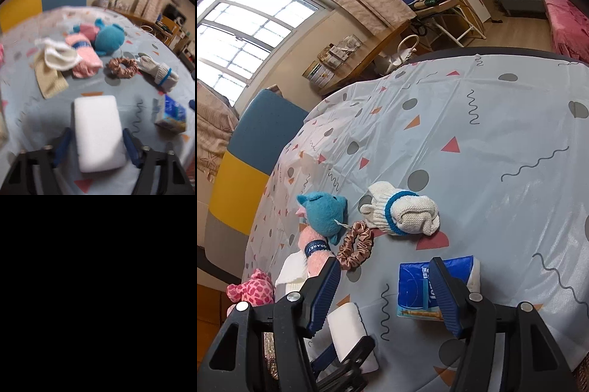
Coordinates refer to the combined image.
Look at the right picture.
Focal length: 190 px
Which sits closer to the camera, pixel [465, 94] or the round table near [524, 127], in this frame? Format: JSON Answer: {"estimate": "round table near [524, 127]"}
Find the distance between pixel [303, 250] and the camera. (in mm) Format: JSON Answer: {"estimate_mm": 287}
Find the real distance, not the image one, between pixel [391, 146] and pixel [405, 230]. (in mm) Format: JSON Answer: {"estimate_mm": 169}
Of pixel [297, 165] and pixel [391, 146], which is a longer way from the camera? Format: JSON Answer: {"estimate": "pixel [297, 165]"}
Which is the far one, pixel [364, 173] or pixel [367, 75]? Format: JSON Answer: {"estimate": "pixel [367, 75]"}
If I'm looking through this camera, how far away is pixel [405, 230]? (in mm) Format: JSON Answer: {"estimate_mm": 170}
